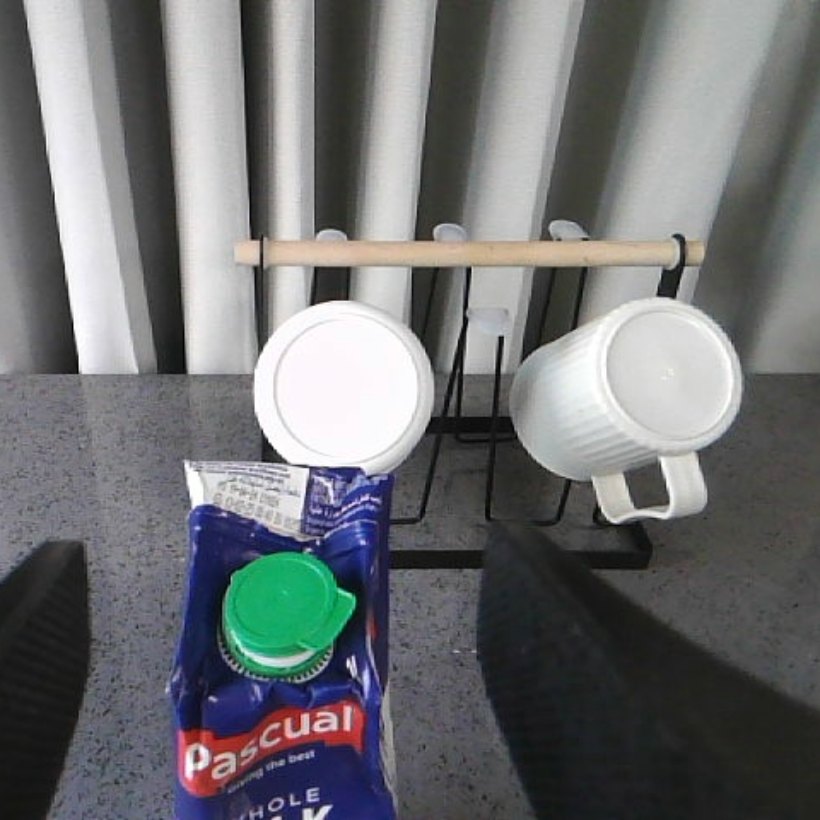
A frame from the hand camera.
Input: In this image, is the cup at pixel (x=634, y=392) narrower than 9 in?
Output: yes
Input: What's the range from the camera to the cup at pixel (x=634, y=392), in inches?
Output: around 15.3 in
